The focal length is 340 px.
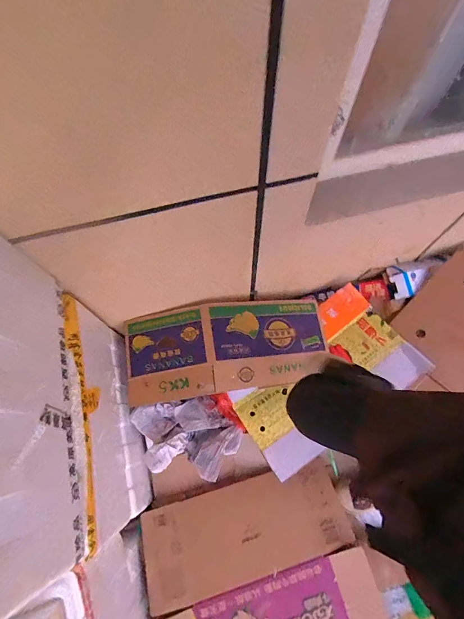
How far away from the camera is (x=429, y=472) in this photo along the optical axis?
1.526ft

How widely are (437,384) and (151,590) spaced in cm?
107.5

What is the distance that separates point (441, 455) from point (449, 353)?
2.745 feet

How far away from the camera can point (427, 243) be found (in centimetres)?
119.2

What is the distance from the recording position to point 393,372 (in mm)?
1186

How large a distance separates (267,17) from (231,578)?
50.46 inches

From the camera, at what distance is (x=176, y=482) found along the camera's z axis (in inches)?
47.05

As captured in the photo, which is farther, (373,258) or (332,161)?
(373,258)

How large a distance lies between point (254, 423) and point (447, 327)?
2.501ft

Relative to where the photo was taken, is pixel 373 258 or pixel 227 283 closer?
pixel 227 283

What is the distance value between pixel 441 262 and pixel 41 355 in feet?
4.319

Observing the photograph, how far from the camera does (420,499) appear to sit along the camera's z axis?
0.464 metres

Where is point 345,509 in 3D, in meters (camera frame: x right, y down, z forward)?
(0.366, 0.648, 1.098)

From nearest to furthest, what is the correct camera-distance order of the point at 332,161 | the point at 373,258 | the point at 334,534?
the point at 332,161 < the point at 334,534 < the point at 373,258

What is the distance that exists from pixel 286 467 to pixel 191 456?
307 millimetres

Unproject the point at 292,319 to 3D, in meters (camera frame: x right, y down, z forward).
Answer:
(0.220, 0.038, 1.239)

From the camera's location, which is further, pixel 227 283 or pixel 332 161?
pixel 227 283

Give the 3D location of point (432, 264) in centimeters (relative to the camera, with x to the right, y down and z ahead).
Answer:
(74.2, -16.5, 125.7)

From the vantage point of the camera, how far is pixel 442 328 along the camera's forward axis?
119.7 centimetres

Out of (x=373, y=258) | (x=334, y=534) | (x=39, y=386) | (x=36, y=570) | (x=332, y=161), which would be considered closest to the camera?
(x=36, y=570)

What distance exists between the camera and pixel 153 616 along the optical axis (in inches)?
36.47

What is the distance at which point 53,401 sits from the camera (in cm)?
67.0

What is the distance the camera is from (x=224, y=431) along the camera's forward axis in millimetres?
1152
